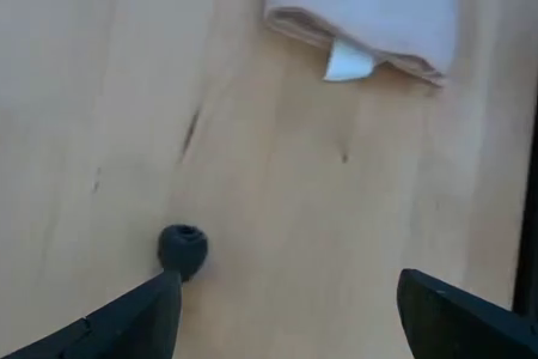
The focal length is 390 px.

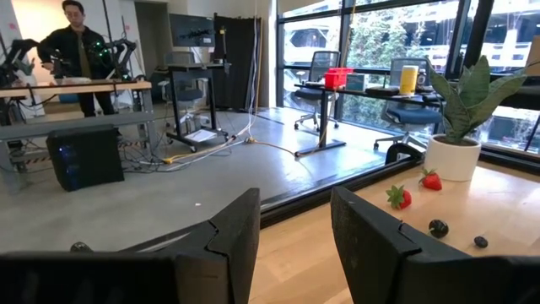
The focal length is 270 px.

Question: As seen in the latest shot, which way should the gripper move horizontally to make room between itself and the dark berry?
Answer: left

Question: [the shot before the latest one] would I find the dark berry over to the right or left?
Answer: left

